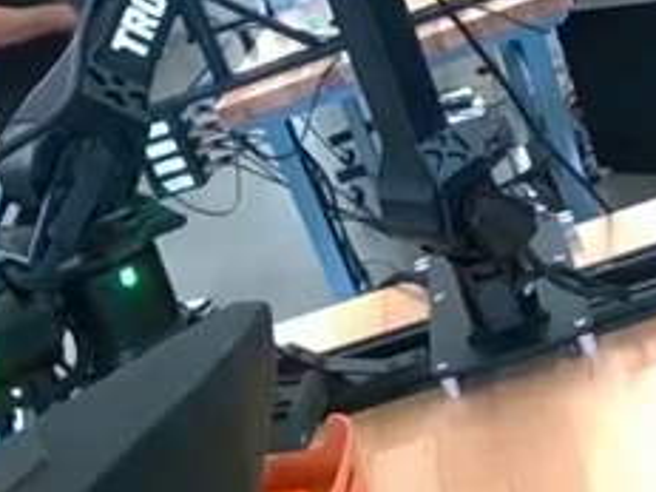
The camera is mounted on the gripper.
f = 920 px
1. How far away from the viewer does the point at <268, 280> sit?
113.2 in
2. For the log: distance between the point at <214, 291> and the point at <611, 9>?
58.8 in
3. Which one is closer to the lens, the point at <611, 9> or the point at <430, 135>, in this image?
the point at <430, 135>
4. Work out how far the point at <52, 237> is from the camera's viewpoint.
19.6 in
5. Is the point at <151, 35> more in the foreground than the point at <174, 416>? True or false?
false
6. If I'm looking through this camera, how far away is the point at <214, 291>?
116.9 in
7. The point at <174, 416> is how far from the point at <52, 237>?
17.3 in
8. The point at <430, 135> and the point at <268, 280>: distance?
89.3 in
